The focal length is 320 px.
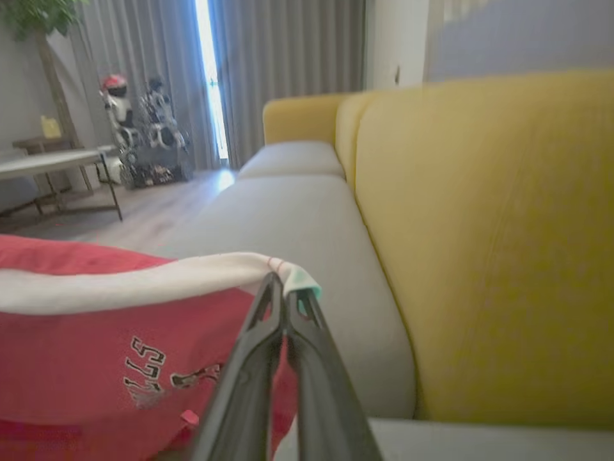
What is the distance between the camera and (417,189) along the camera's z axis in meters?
0.550

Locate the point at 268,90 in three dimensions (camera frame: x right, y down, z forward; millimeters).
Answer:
(-416, -1475, 3420)

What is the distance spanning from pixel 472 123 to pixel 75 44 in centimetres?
429.7

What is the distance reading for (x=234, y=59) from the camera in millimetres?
3320

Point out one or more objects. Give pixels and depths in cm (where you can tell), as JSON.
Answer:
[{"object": "garment", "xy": [31, 345]}, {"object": "low table", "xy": [37, 167], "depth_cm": 166.4}]

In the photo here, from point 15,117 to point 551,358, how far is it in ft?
12.139

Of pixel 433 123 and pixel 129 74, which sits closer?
pixel 433 123

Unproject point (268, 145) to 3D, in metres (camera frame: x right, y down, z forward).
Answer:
(-0.321, -0.701, 2.655)

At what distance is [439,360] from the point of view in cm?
44.7

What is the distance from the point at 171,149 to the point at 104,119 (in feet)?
3.238

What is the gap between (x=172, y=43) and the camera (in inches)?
128.60

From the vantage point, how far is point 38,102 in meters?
2.762

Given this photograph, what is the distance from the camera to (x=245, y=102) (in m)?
3.459

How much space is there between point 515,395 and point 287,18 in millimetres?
3644

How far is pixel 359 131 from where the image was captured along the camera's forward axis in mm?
1322

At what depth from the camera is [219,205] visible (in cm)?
107.2

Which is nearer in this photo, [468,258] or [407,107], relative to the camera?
[468,258]

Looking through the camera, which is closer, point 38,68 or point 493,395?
point 493,395
